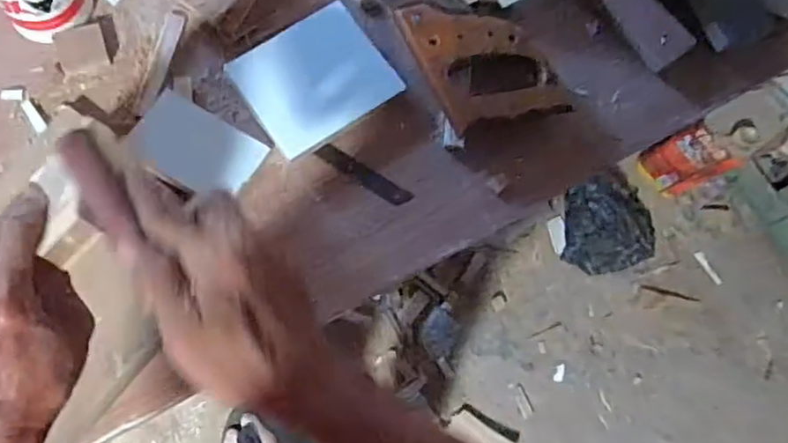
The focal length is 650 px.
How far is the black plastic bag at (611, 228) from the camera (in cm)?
129.8
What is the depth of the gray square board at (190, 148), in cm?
57.4
